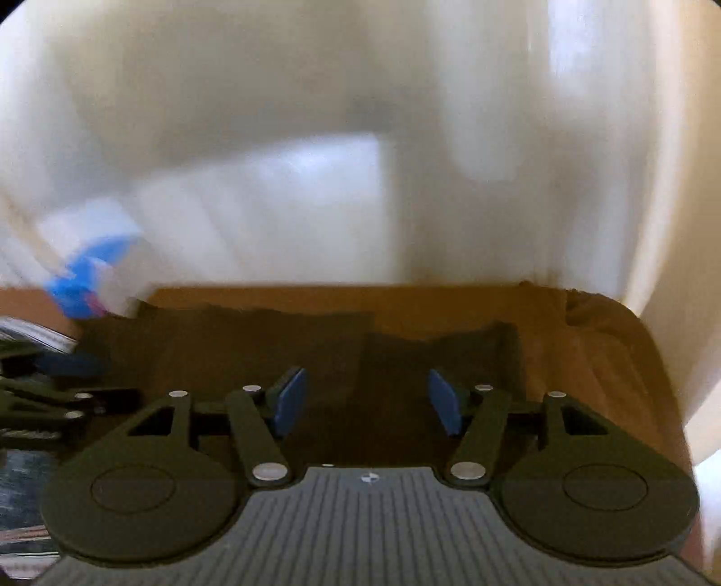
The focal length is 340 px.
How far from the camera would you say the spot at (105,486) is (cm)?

Around 4.3 centimeters.

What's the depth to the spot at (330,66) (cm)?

Around 15.5 centimeters.

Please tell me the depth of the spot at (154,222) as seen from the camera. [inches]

Around 9.6 inches.

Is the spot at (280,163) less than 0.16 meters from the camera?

No.

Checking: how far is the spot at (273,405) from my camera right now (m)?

Around 0.089 meters.

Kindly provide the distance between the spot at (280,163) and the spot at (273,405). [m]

Around 0.171 meters.

